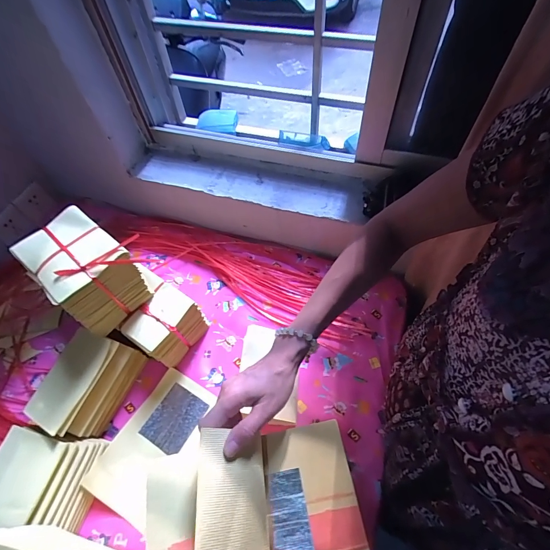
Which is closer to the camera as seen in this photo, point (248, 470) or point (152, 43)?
point (248, 470)

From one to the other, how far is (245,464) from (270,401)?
0.221ft

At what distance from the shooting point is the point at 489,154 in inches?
10.98

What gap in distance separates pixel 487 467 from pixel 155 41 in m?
1.02

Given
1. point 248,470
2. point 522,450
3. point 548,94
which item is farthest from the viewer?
point 248,470

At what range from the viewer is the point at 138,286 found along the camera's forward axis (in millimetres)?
565

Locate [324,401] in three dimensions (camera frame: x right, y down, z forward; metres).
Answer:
(0.095, 0.240, 0.608)

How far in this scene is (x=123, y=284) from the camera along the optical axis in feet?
1.76

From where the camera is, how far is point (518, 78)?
0.34 metres

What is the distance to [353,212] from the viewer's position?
0.68m

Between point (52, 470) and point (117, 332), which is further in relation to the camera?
point (117, 332)

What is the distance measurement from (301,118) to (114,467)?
270.8 centimetres

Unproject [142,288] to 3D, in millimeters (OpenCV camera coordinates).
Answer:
(-236, 24, 577)

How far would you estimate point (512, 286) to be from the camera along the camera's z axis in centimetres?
23.5

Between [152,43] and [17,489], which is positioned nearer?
[17,489]

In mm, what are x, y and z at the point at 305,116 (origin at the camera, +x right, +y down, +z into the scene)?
(251, -1303, 2630)

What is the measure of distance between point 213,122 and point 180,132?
141 mm

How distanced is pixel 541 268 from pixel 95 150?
878 mm

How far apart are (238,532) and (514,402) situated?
0.871 feet

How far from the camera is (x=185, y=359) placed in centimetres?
66.8

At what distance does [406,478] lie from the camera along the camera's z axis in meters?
0.44

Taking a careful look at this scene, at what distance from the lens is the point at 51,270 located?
0.49 meters

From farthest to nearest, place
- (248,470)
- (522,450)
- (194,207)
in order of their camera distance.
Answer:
(194,207), (248,470), (522,450)
